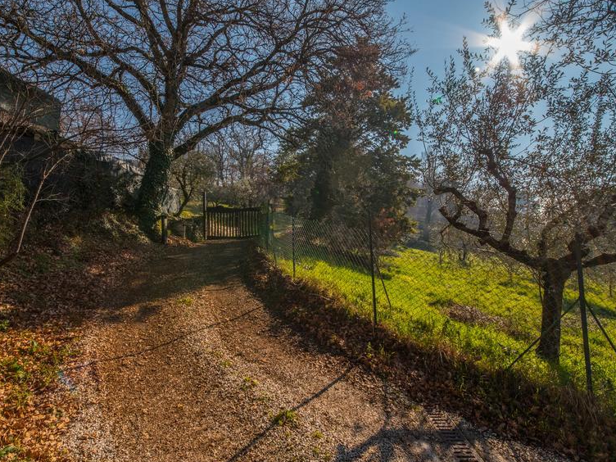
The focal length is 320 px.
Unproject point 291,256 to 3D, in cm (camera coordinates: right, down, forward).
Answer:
(-48, 67, 869)

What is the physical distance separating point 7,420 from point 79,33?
751cm

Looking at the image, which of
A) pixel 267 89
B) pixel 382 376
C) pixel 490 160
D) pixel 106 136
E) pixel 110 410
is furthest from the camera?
pixel 267 89

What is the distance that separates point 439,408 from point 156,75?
10658 mm

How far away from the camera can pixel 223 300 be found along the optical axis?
24.2 ft

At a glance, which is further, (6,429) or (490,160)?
(490,160)

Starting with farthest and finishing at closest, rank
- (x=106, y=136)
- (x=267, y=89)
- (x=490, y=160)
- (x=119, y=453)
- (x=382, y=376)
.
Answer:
(x=267, y=89), (x=106, y=136), (x=490, y=160), (x=382, y=376), (x=119, y=453)

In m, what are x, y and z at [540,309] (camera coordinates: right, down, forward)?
(5.77, 1.92, 8.40)

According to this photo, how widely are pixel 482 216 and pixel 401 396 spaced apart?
3716mm

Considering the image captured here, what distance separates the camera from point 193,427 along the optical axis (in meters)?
3.59

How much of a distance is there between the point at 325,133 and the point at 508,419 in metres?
9.98

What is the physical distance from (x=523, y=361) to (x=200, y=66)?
11.5 metres

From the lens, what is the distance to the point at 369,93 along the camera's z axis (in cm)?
1144

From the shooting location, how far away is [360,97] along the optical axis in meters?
10.9

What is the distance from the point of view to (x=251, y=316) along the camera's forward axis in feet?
21.7

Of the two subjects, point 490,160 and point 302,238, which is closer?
point 490,160

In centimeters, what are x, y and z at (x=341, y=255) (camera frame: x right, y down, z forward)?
(79, 57, 794)

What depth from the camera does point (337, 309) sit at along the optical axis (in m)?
6.29

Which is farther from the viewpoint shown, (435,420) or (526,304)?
(526,304)

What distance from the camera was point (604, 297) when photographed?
25.4ft

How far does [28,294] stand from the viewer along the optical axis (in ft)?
19.9

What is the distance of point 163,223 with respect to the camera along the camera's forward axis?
12.5 metres

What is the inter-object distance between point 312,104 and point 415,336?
877 cm
